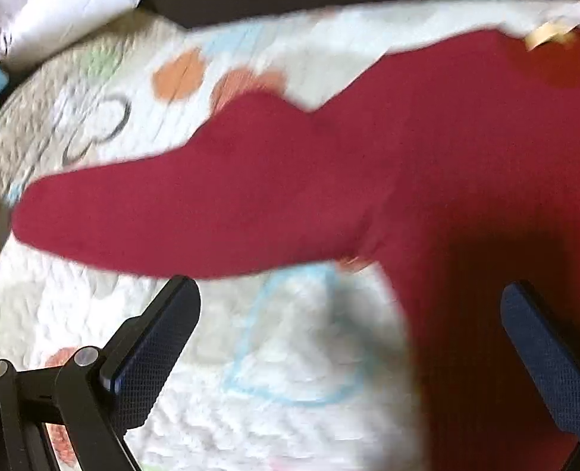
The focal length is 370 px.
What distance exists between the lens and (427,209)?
20.9cm

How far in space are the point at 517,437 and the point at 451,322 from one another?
0.073m

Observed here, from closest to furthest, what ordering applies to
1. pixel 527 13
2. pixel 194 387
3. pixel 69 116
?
pixel 194 387 → pixel 527 13 → pixel 69 116

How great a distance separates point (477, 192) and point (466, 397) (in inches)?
4.84

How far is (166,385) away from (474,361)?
0.605 ft

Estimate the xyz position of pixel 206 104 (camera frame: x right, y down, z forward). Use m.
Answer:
(-0.090, -0.130, 0.354)

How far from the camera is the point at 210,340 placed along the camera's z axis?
23.1 cm

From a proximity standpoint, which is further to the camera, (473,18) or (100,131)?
(100,131)

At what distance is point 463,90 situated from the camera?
24.7 centimetres

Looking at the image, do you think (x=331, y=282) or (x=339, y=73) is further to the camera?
(x=339, y=73)

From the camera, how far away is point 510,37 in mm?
258

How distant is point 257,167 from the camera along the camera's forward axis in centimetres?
24.7

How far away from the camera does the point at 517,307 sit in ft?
0.302

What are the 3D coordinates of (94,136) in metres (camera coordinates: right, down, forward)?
(-0.239, -0.108, 0.387)

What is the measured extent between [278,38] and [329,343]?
0.342 meters

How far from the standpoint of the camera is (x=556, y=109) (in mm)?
210

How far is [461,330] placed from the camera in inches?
6.73

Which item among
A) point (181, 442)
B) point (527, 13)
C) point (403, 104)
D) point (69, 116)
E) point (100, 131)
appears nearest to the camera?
point (181, 442)

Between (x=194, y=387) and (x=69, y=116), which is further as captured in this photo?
(x=69, y=116)

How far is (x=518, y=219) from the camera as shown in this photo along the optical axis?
185 mm

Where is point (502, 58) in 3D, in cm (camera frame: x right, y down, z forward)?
(18.0, -14.9, 24.9)

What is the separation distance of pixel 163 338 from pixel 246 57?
1.196ft

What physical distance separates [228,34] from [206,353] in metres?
0.398
